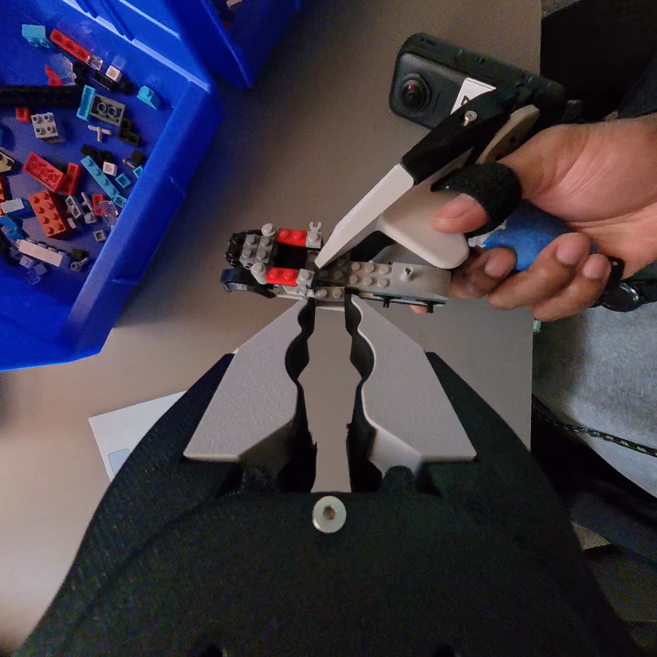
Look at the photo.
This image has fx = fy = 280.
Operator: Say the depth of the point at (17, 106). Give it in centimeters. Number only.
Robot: 20.9
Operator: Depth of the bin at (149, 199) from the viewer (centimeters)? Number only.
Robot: 17.7
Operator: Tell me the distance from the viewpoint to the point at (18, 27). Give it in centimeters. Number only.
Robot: 20.8
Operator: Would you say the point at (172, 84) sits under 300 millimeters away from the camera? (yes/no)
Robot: yes
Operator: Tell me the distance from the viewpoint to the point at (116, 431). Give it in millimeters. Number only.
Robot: 240
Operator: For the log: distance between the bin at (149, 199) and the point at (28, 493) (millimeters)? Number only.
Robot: 281
